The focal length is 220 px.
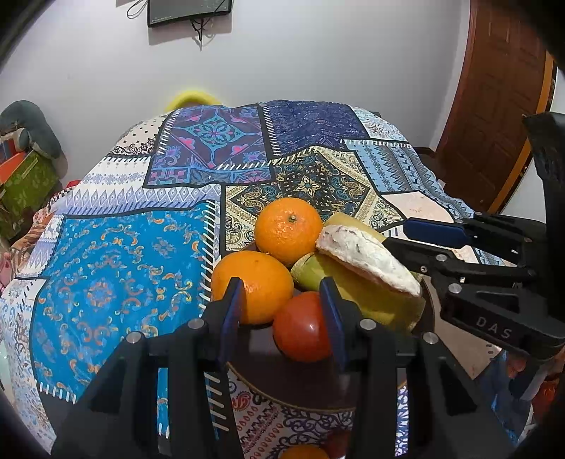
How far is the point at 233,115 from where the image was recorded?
408 millimetres

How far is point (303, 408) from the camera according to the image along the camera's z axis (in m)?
0.099

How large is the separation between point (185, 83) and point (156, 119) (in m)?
0.757

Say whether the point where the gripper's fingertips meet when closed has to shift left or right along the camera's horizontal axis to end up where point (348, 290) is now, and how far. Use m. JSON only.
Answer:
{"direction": "right", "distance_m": 0.050}

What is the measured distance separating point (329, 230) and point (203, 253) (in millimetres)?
124

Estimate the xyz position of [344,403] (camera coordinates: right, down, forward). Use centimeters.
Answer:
(3.9, 11.2, 10.1)

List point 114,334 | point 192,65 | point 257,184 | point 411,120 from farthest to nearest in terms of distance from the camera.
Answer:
point 411,120
point 192,65
point 257,184
point 114,334

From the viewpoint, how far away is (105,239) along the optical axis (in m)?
0.198

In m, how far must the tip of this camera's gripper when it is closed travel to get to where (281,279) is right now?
0.023

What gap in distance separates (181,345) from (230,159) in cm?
32.2

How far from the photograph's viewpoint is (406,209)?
10.90 inches

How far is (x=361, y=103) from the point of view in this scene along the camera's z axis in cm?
122.8

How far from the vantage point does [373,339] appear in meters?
0.066

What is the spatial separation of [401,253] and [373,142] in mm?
341

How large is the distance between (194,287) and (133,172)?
9.15 inches

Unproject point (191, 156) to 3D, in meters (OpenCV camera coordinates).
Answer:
(-0.147, -0.114, 0.313)

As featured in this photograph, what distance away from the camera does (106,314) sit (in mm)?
139

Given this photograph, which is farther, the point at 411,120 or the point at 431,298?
the point at 411,120

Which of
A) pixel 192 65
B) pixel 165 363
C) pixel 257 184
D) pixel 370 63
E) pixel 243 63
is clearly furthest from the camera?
pixel 370 63

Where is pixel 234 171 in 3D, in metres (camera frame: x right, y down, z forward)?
(-0.076, -0.088, 0.326)

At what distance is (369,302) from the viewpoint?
0.147m

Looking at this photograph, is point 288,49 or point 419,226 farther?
point 288,49

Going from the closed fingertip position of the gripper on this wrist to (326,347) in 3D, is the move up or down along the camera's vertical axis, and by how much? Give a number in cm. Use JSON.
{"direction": "down", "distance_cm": 4.0}

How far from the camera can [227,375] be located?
0.129m

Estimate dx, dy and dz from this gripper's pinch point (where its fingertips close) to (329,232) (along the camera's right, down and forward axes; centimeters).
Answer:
(3.5, -3.1, 2.9)

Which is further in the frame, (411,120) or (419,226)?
(411,120)

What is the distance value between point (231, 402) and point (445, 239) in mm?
198
